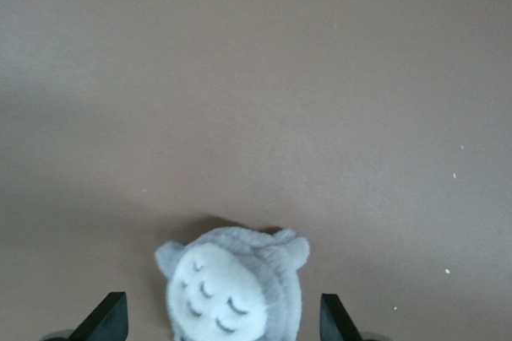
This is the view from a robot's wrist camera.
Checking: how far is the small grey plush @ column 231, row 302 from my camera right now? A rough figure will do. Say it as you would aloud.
eighteen centimetres

